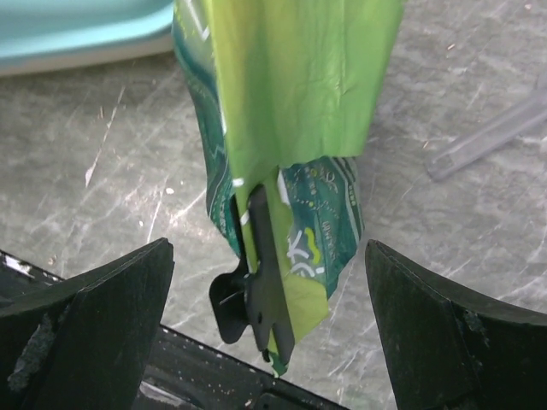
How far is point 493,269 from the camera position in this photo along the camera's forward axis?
1.082ft

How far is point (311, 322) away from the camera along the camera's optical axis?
203 millimetres

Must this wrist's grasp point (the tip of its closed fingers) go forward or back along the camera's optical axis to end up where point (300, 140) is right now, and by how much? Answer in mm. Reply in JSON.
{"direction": "forward", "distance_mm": 32}

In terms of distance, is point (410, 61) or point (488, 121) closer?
point (488, 121)

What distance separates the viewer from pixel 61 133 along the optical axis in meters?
0.346

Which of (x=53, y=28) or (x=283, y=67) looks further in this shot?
(x=53, y=28)

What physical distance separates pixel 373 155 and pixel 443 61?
0.362ft

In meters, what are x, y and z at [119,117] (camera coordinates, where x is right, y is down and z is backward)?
(-0.164, -0.088, -0.341)

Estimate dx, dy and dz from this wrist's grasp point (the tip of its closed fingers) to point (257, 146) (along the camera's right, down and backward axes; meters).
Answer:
(-0.005, -0.044, -0.004)

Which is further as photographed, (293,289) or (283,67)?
(293,289)

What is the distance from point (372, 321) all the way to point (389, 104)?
217mm

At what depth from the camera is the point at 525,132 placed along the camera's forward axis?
0.320 metres

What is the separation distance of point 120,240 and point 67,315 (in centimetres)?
29.9

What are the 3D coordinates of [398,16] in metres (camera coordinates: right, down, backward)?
(0.060, -0.095, -0.169)

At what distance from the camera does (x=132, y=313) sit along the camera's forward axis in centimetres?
10.8

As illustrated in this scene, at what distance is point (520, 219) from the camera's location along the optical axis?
0.326 m

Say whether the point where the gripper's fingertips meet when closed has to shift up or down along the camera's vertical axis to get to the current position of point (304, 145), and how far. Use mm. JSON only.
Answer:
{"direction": "up", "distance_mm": 50}

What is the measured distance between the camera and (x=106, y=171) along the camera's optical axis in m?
0.346

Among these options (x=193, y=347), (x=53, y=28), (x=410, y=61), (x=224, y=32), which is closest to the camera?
(x=224, y=32)

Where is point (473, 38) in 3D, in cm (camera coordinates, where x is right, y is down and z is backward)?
(18.5, -15.8, -31.7)

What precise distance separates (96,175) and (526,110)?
41.2 centimetres

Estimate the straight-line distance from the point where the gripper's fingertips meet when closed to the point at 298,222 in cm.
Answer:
6.4

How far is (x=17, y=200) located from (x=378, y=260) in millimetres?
390

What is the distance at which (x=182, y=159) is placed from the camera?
0.340 m

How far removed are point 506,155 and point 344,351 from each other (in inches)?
9.89

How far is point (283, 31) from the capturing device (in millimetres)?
154

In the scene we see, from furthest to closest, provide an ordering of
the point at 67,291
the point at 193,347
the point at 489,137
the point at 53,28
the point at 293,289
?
the point at 193,347 → the point at 489,137 → the point at 53,28 → the point at 293,289 → the point at 67,291
